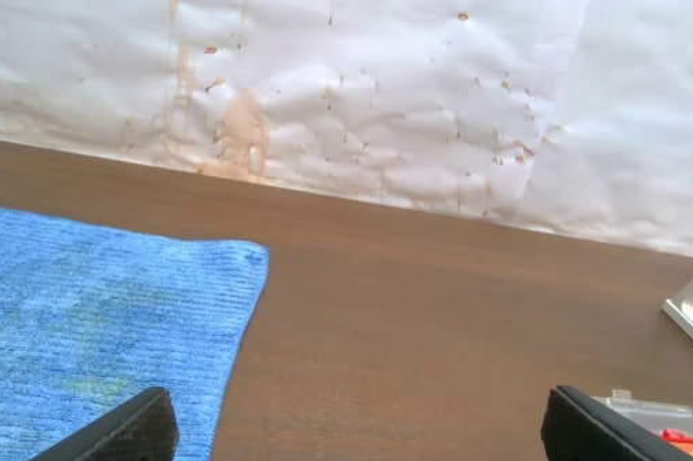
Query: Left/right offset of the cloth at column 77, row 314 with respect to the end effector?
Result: left: 211 mm
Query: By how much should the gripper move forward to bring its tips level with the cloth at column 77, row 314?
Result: 186 mm
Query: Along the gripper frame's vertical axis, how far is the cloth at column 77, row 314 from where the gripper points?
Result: down: 114 mm
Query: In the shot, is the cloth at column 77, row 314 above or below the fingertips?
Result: above
